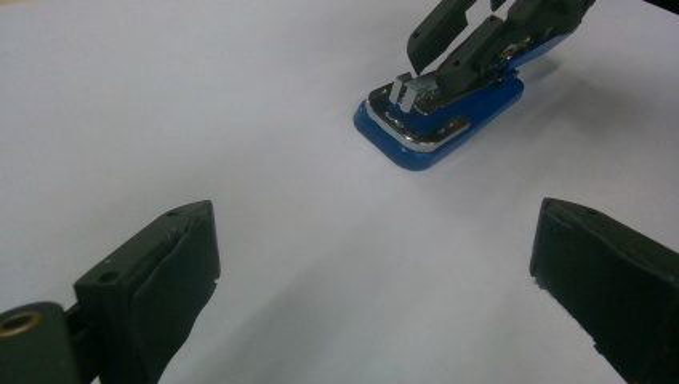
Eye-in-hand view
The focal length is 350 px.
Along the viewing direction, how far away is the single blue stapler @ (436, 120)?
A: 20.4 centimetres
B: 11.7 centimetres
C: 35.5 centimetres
A

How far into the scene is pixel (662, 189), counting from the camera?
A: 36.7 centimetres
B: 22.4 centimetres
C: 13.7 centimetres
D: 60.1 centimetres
B

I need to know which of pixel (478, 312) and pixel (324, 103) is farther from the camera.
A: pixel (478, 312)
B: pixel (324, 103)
B

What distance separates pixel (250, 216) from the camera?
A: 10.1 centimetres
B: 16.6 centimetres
B

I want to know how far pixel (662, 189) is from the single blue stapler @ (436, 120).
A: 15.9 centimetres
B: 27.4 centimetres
A

